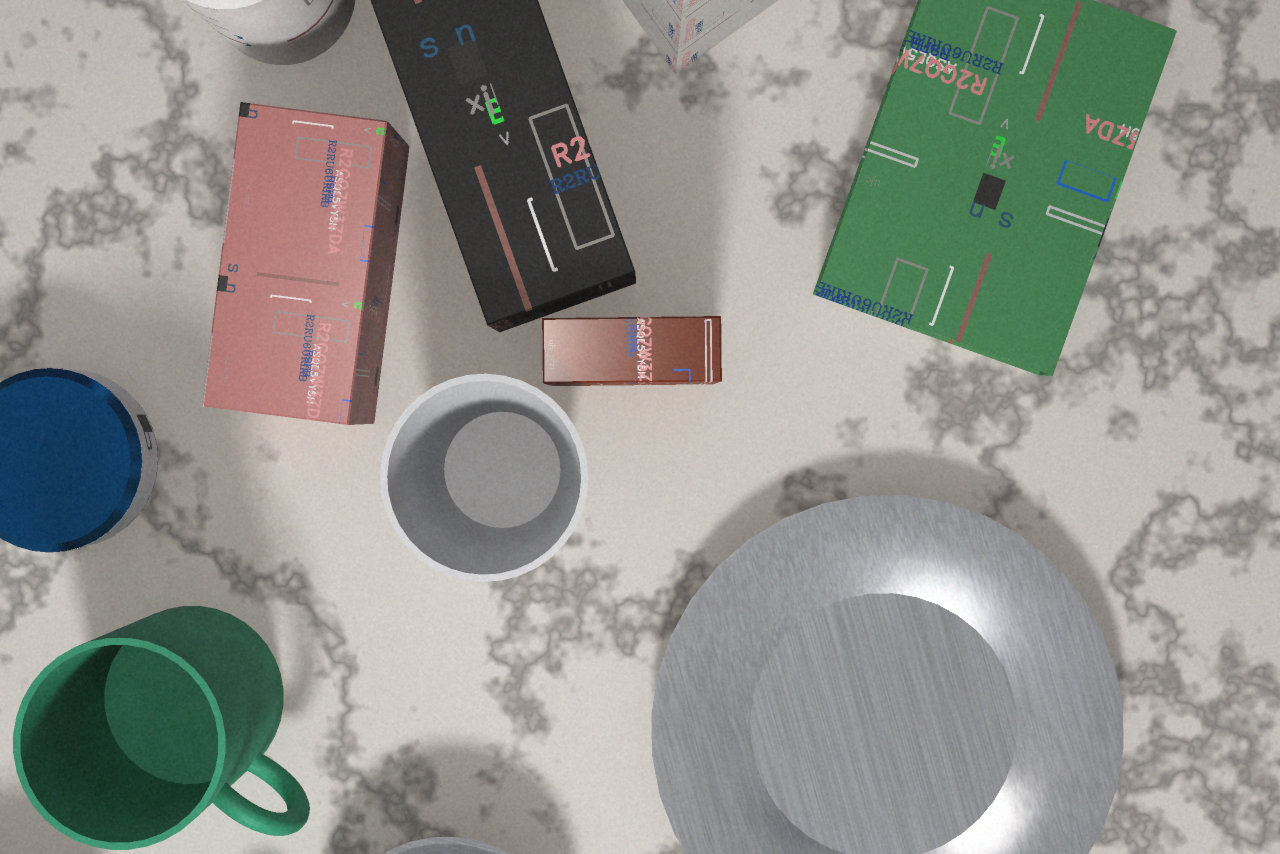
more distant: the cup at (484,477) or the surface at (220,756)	cup at (484,477)
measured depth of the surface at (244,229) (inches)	29
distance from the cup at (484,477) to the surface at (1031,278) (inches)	11
